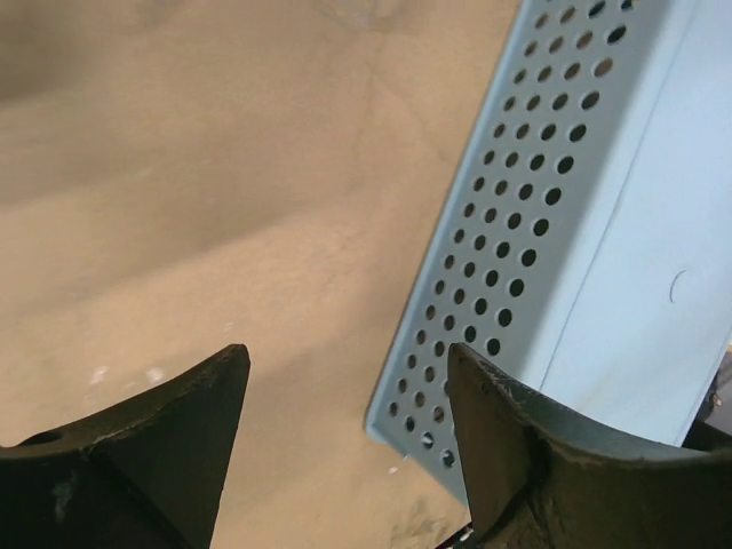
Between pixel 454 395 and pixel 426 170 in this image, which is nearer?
pixel 454 395

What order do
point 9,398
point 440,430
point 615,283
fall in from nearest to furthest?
point 9,398, point 615,283, point 440,430

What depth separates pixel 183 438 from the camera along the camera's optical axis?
0.094m

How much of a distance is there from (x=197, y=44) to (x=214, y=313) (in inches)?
4.40

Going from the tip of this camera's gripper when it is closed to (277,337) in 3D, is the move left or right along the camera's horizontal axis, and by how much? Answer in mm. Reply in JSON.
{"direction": "left", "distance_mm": 39}

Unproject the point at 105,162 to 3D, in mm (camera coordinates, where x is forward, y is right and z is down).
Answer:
(167, -101, -44)

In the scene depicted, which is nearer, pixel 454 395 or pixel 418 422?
pixel 454 395

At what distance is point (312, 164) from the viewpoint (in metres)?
0.206

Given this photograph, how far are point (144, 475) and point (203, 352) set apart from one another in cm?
13.3

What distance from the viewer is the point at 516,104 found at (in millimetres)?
228

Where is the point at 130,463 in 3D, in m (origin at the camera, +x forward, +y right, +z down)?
(0.073, -0.040, 0.031)

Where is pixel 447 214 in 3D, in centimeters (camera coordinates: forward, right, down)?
(25.0, 4.3, -3.6)

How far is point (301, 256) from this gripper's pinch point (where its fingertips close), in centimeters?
8.0

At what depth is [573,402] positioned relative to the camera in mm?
214

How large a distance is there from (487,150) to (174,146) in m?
0.155

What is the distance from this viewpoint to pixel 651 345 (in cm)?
23.7

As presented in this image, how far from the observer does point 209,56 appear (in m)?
0.174

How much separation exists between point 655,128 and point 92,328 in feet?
0.823

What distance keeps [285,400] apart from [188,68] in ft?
0.528

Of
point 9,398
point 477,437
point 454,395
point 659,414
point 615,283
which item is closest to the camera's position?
point 477,437

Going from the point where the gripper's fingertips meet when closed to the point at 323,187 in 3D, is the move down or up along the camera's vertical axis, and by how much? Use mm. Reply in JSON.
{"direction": "up", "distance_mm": 68}

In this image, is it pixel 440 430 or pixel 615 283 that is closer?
pixel 615 283

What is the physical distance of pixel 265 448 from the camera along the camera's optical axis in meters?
0.236

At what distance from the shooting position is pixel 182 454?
0.093 m

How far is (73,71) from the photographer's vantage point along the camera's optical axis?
0.155m

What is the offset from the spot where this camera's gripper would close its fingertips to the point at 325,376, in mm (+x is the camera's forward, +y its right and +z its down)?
(94, -17, 29)

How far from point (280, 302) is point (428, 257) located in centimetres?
8.7
